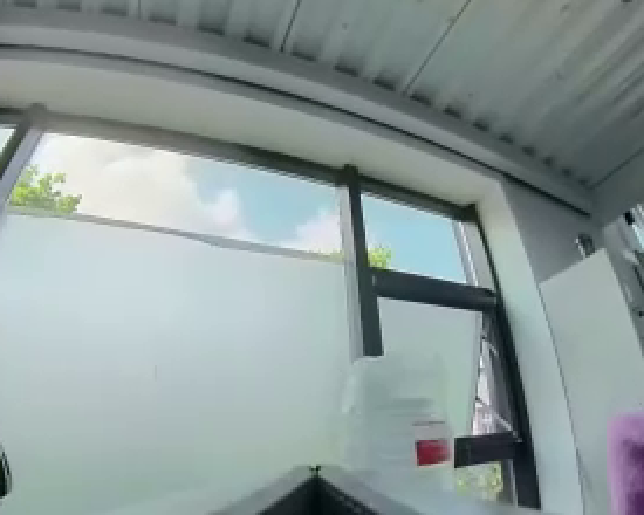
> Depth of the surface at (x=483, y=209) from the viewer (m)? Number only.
2.144
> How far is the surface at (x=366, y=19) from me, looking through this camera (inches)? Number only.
60.2
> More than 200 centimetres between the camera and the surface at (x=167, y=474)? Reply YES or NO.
NO
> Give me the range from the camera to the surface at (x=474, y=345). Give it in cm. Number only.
180.6
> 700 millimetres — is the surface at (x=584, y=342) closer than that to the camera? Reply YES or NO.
NO
